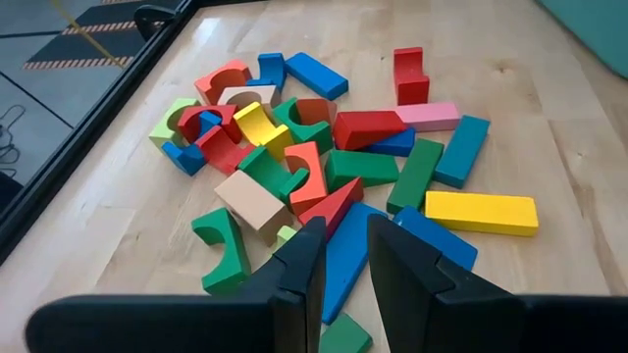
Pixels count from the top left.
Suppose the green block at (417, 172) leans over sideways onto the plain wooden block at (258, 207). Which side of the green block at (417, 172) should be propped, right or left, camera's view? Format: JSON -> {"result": "left"}
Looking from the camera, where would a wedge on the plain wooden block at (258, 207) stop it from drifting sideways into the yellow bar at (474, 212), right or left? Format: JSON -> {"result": "right"}
